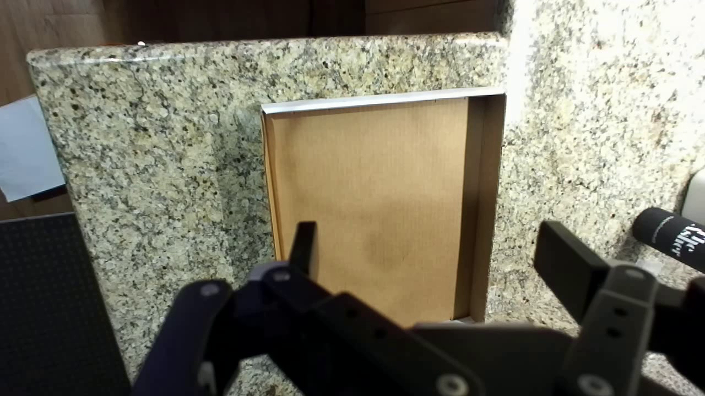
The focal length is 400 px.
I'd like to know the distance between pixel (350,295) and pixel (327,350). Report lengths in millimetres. 14 mm.
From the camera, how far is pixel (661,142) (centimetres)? 70.4 cm.
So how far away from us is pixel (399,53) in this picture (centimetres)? 51.9 cm.
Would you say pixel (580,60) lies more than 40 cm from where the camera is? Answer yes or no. Yes.
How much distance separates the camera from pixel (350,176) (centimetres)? 56.2 cm.
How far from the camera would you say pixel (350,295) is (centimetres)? 10.0 cm.
